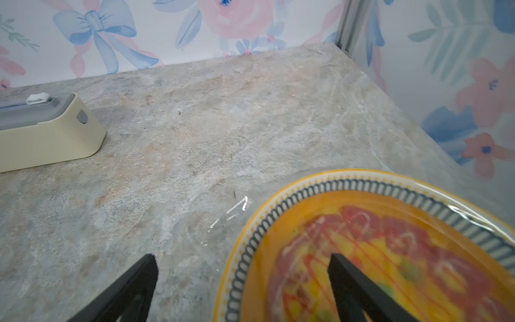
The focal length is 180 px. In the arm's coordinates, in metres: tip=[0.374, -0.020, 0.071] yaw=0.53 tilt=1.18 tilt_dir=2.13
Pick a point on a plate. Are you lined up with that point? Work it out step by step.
Plate: pixel (428, 245)
Going straight down, the gripper lands at: (250, 277)
Error right in the picture ≈ 0.123 m
Error up in the picture ≈ 0.018 m
Picture right, in the arm's axes = (cos(yaw), sin(yaw)) = (cos(0.53), sin(0.53)) = (0.863, 0.506)
Picture up, in the arm's axes = (-sin(yaw), cos(yaw)) = (-0.506, 0.863)
Move = error right · picture right + error up · picture up = 0.123 · (0.863, 0.506) + 0.018 · (-0.506, 0.863) = (0.097, 0.078) m
New position = tip + move = (0.374, -0.020) + (0.097, 0.078) = (0.471, 0.058) m
Length of the move = √(0.097² + 0.078²) = 0.124 m
Lined up (within 0.02 m)? 0.124 ≥ 0.02, so no
